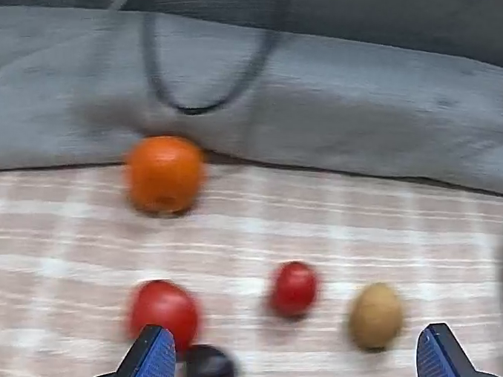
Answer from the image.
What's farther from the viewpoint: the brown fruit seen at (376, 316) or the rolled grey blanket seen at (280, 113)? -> the rolled grey blanket
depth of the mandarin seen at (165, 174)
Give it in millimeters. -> 216 mm
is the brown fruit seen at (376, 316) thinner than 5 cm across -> yes
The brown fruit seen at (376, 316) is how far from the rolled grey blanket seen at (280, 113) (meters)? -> 0.123 m
